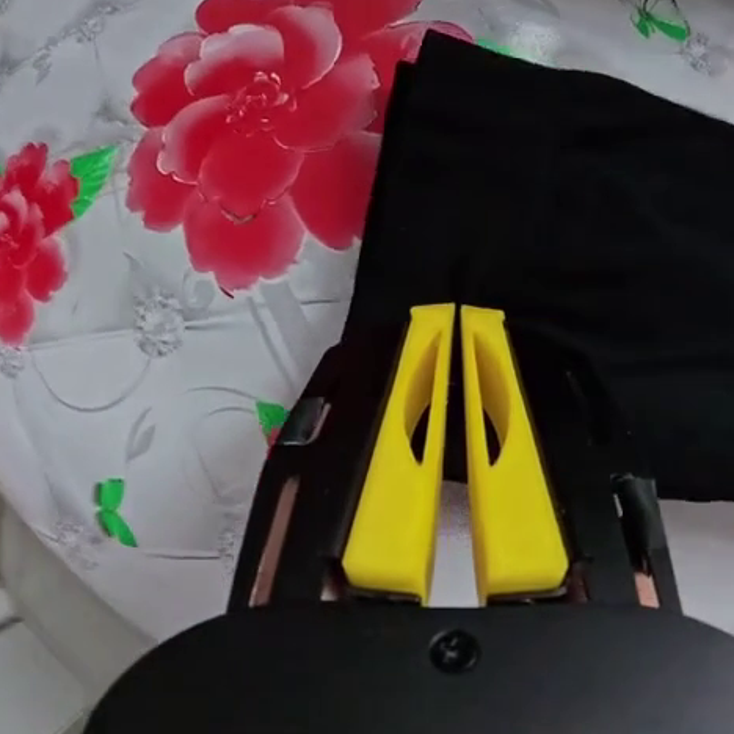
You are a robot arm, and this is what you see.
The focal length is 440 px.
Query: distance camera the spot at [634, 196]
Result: The depth of the spot at [634, 196] is 7.4 in.
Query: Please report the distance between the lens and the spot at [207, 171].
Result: From the lens, the spot at [207, 171] is about 9.2 in away.
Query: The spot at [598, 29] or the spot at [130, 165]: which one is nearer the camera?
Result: From the camera's viewpoint, the closer of the spot at [598, 29] and the spot at [130, 165] is the spot at [598, 29].
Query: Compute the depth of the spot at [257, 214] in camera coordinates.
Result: The estimated depth of the spot at [257, 214] from the camera is 9.0 in.
